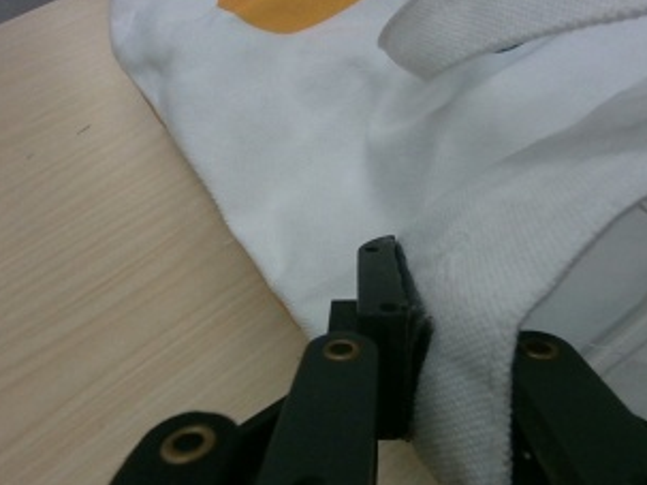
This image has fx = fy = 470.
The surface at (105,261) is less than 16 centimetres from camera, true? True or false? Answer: False
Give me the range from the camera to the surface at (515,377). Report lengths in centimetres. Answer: 6.5
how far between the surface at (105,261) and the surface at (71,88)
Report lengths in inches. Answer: 6.4
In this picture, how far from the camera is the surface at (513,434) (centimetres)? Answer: 6.6
